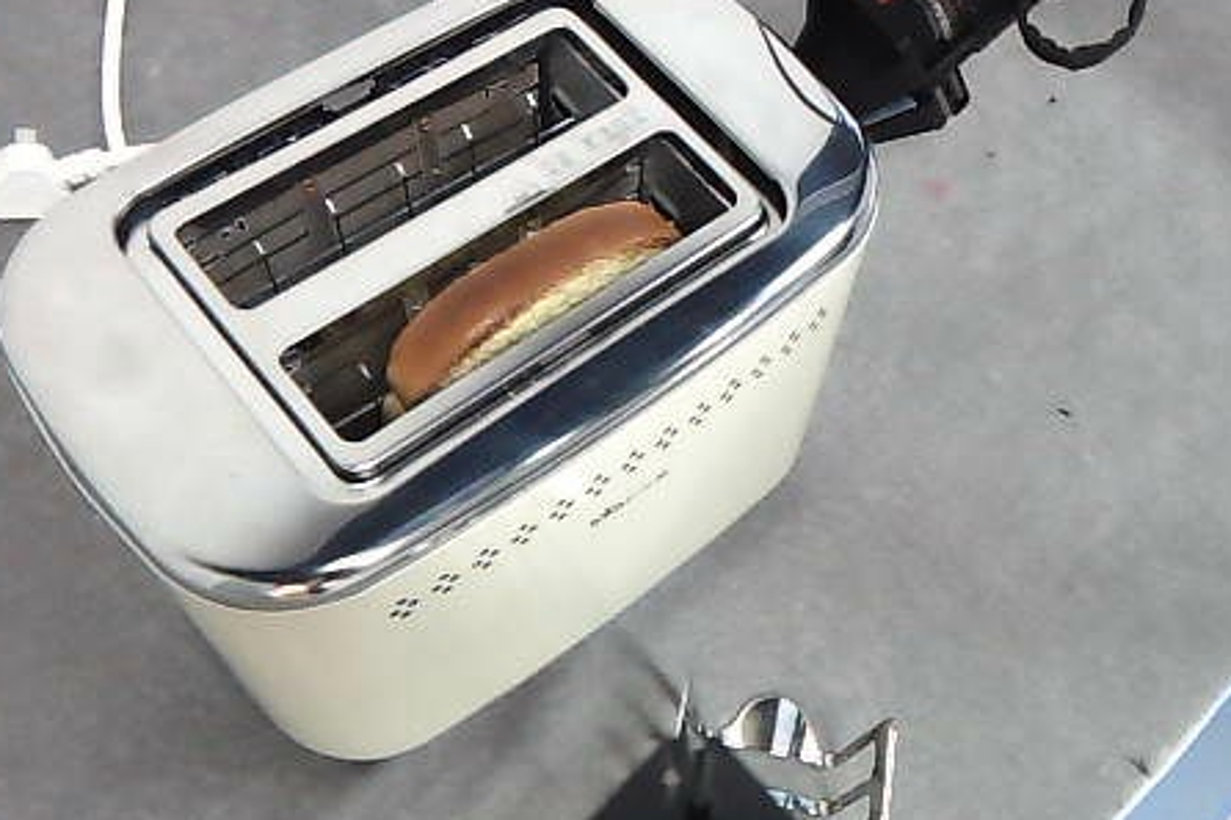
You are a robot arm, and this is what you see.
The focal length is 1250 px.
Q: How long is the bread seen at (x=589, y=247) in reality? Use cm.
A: roughly 9.5cm
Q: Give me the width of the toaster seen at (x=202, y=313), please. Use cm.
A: roughly 24.8cm
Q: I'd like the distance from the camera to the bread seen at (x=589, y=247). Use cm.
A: roughly 36.5cm
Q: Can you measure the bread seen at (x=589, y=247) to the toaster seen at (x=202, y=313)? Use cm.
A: roughly 10.8cm
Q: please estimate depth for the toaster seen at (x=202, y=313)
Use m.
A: roughly 0.343m
